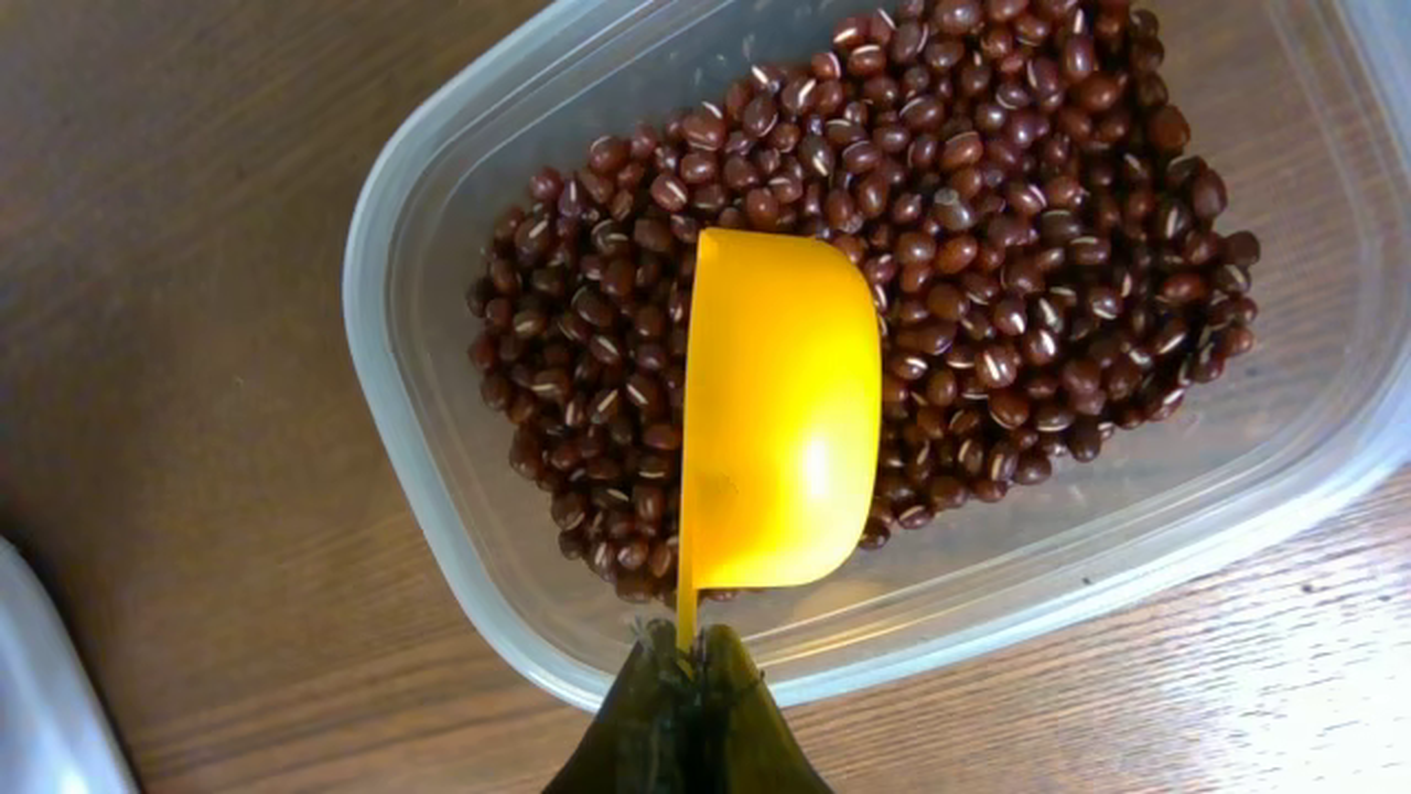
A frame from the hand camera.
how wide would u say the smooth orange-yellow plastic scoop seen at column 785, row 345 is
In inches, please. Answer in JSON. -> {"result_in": 1.1}
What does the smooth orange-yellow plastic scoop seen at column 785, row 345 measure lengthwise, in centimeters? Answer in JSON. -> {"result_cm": 5.4}
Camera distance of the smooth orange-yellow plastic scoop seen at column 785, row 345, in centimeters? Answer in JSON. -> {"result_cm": 10.0}
